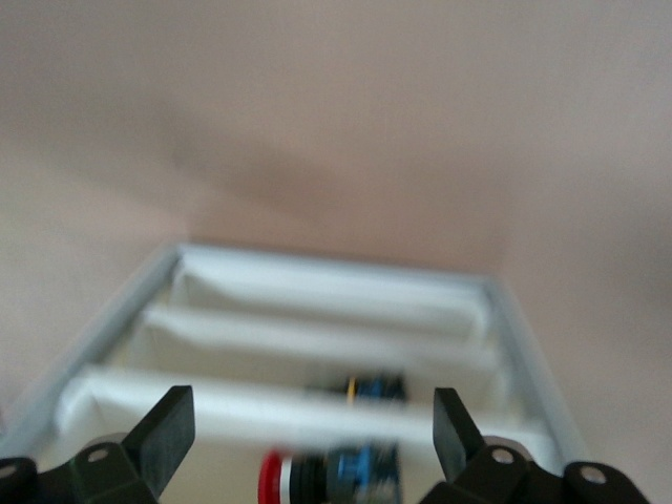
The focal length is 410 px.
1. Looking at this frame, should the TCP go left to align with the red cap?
Yes
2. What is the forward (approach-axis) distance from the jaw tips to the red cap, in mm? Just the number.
57
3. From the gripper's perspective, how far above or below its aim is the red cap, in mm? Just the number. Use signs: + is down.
61
